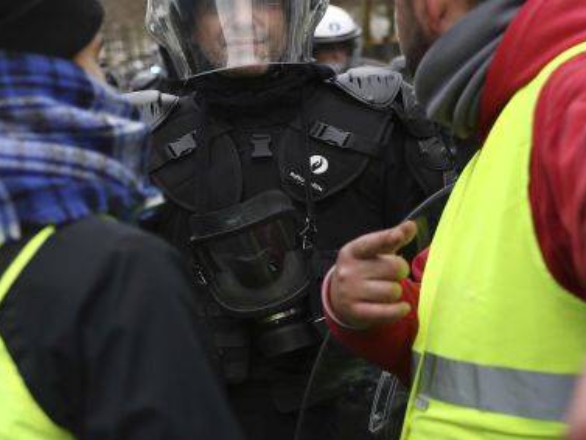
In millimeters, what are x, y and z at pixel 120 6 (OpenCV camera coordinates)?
(-7437, -9179, 45666)

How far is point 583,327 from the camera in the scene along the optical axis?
1385 mm

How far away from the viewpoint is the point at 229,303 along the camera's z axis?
9.23 feet

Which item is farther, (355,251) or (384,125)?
(384,125)

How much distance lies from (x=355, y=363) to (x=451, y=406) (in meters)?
0.81

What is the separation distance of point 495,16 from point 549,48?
16cm

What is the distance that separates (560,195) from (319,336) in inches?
67.0

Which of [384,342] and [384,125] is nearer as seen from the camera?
[384,342]

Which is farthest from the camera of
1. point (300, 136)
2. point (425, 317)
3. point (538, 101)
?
point (300, 136)

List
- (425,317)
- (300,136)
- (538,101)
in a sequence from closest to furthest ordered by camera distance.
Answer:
(538,101) → (425,317) → (300,136)

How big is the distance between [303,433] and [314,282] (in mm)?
565

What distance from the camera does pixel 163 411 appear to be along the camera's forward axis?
4.21ft

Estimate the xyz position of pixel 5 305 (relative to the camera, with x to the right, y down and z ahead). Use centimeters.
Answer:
(-36, 11, 135)

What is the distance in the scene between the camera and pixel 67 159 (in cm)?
140

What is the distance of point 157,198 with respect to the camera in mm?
1575

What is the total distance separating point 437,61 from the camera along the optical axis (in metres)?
1.62

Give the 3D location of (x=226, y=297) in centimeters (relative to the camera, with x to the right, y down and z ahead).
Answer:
(-18, 21, 282)

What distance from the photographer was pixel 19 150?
137 centimetres

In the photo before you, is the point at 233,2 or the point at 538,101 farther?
the point at 233,2

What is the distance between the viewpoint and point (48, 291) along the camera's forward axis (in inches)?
52.4

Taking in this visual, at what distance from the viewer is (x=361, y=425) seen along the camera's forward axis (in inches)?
96.2

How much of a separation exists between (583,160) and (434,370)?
611 millimetres

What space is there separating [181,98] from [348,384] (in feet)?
3.84
